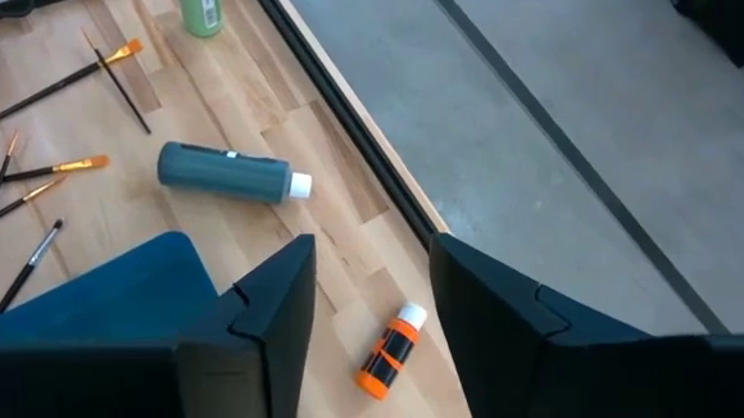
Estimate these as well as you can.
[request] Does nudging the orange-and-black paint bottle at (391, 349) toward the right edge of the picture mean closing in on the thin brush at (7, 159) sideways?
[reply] no
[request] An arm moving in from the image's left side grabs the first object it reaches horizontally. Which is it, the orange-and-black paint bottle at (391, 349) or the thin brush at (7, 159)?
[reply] the thin brush
